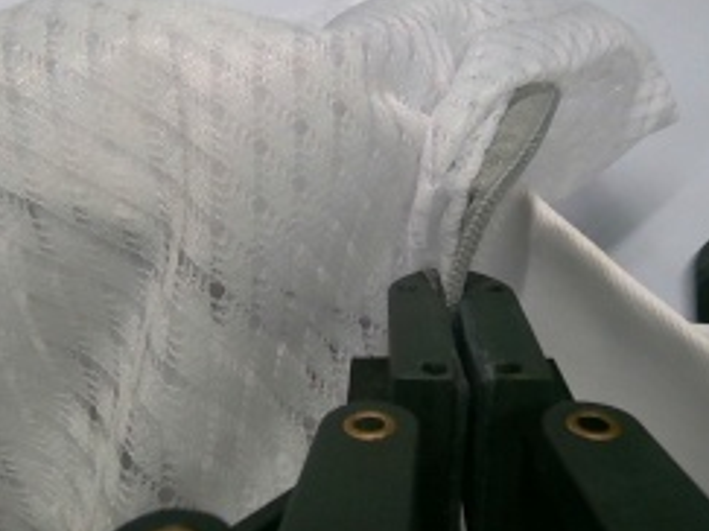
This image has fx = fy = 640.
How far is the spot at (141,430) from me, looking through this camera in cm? Looks like 14.8cm.
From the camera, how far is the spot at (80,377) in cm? Close to 15.8cm.
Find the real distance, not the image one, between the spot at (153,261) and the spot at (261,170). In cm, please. Somewhere around 3.4cm.
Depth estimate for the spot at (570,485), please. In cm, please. That's 6.1cm.
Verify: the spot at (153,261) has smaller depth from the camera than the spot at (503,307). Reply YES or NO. NO.
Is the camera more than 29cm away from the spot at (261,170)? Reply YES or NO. NO.
